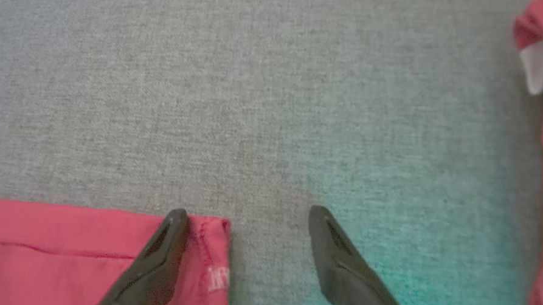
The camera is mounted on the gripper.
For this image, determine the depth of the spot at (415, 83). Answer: Roughly 11.7cm
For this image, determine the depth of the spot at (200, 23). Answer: Roughly 14.2cm
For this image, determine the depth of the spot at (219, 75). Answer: Roughly 12.8cm
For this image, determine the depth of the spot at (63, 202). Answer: Roughly 11.2cm
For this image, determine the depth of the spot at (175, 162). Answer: Roughly 11.4cm
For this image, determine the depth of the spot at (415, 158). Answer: Roughly 10.6cm
